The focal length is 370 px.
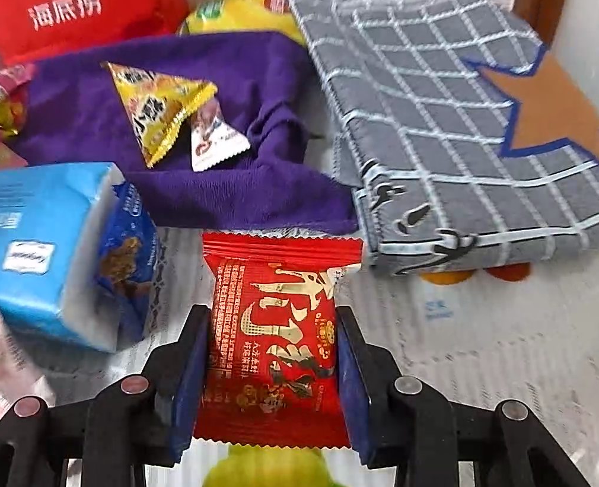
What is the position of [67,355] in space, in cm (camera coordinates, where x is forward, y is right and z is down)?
(15.8, -12.0, 6.1)

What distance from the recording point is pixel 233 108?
0.873ft

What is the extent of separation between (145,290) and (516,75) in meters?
0.352

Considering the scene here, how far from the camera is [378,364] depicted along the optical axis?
0.296 feet

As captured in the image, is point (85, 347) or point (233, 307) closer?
point (233, 307)

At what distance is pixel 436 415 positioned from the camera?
0.069 m

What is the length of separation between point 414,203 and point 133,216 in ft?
0.444

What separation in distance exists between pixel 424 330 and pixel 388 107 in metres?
0.138

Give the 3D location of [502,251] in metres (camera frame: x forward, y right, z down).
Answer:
(0.177, 0.111, 0.005)

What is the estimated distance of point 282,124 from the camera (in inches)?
8.27

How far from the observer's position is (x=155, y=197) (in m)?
0.192

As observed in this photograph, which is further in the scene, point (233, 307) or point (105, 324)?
point (105, 324)

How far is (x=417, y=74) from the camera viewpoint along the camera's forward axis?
27.3cm

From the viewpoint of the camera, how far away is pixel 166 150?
0.231 m

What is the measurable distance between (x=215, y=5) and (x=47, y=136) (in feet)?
0.719

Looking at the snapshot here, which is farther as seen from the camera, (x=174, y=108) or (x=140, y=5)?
(x=140, y=5)

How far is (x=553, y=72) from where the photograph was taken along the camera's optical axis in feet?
0.864

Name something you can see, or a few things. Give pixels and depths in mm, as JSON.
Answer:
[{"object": "yellow packet", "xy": [158, 110], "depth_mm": 221}, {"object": "red snack packet", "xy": [273, 353], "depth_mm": 102}]
